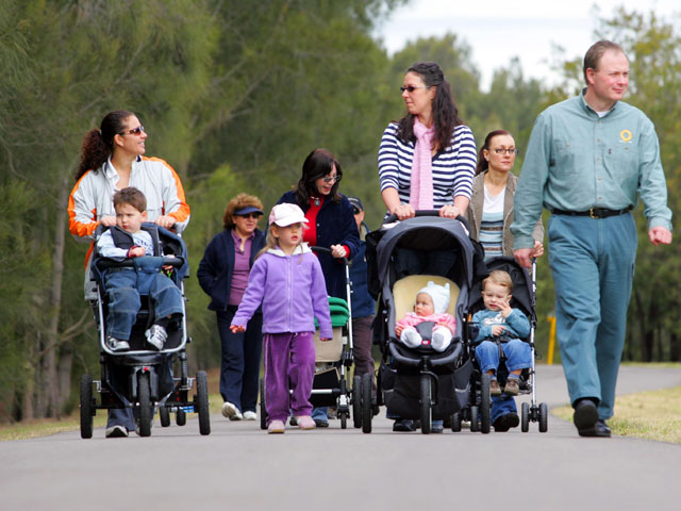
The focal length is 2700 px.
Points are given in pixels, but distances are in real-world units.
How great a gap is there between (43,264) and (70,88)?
2.54 metres

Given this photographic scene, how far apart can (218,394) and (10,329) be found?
12447 millimetres

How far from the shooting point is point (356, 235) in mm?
21844

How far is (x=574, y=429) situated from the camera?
20.7 m

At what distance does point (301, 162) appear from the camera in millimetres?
52844

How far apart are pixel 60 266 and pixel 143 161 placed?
17.1m

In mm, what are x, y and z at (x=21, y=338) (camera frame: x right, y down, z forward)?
(-4048, 1048, 34281)

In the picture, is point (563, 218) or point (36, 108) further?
point (36, 108)

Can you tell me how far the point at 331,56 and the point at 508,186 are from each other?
32726mm

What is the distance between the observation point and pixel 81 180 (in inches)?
770

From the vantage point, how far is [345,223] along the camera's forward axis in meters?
22.0

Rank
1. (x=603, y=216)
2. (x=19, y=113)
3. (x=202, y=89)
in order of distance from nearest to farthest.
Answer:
(x=603, y=216)
(x=19, y=113)
(x=202, y=89)

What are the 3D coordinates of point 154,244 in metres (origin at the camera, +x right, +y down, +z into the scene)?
(-1.29, -0.08, 18.77)

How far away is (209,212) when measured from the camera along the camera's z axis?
4312cm

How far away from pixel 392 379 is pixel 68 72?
51.7ft

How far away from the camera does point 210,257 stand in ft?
84.5

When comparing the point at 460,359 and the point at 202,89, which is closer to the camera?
the point at 460,359

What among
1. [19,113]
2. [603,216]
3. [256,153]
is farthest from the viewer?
[256,153]

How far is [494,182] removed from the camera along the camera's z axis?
2092 cm

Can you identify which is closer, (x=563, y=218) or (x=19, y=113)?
(x=563, y=218)

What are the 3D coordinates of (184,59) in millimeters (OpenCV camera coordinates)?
(-2251, -2835, 38969)

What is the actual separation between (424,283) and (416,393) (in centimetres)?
133

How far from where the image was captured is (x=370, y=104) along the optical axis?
57.0 m
